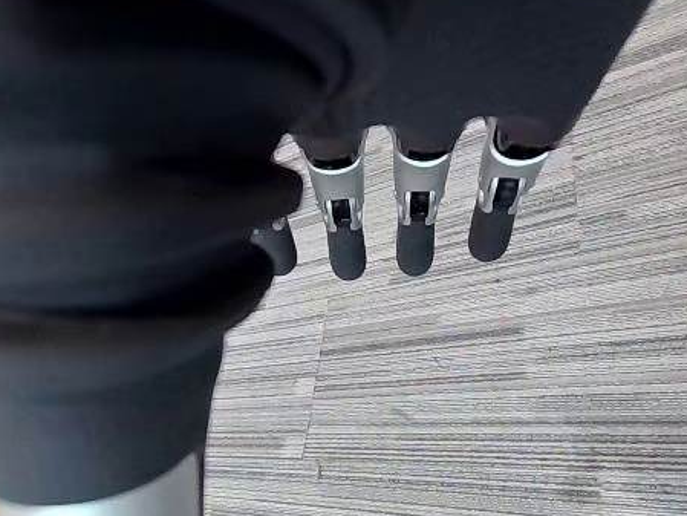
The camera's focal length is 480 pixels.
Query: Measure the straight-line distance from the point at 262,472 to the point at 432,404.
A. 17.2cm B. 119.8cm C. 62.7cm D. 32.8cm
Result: D
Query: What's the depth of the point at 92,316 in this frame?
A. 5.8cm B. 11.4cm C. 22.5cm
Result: A
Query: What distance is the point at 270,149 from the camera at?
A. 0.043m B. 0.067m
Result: B
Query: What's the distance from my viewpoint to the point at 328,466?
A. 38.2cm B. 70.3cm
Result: B
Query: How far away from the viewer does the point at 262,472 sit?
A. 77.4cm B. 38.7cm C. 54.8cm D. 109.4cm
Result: A
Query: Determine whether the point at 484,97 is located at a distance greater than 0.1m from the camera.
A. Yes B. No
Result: B
